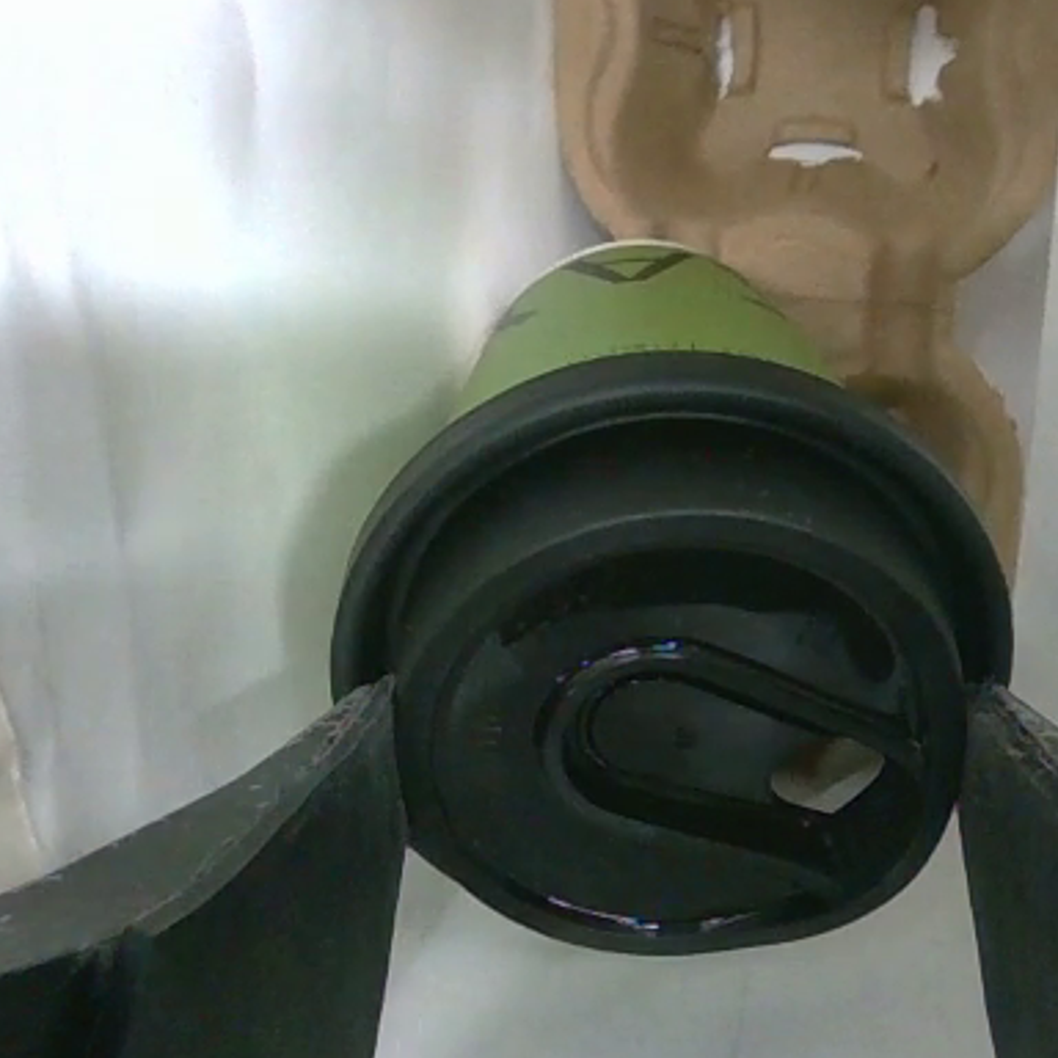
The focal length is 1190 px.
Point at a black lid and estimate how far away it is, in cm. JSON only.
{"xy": [676, 593], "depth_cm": 13.7}
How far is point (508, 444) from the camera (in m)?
0.14
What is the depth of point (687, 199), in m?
0.21
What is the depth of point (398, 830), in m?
0.13
